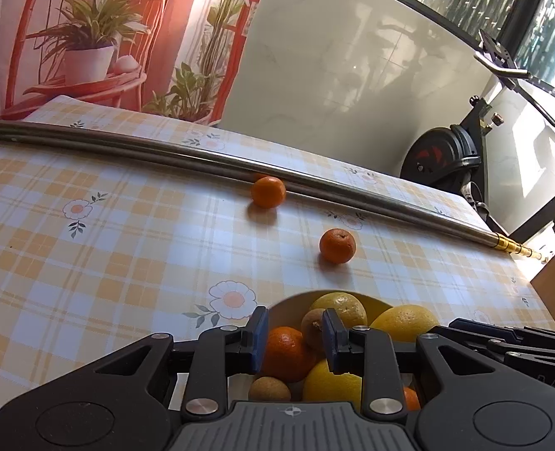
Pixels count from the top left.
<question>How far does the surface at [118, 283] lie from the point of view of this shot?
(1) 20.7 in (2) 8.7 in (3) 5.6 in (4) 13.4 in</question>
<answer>(2)</answer>
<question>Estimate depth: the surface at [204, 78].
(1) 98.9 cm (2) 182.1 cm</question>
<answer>(1)</answer>
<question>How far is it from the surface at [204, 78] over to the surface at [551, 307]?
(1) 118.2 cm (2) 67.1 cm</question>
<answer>(1)</answer>
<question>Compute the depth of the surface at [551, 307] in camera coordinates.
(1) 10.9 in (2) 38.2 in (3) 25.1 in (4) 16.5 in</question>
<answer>(4)</answer>
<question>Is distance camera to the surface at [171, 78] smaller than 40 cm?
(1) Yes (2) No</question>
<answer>(2)</answer>
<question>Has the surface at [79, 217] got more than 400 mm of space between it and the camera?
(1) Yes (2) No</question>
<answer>(2)</answer>
